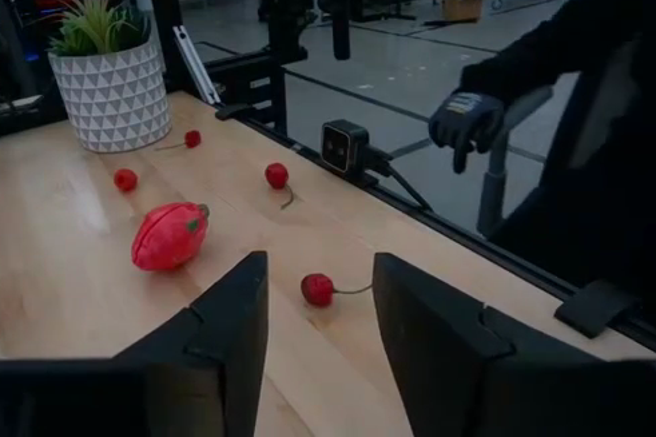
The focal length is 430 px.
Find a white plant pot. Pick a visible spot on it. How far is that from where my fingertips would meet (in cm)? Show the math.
Where the fingertips would meet: pixel (322, 276), depth: about 11.0 cm
White plant pot: pixel (111, 83), depth: about 52.4 cm
Ahead = object depth - fingertip depth = 52.4 - 11.0 = 41.4 cm
Right of the fingertips: about -21.8 cm
Down from the fingertips: about -16.1 cm
Straight-line distance = sqrt(ahead^2 + right^2 + down^2) = sqrt(41.4^2 + (-21.8)^2 + (-16.1)^2) = 49.5 cm
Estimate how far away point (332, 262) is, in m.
0.356
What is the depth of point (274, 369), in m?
0.271
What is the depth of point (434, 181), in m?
1.983
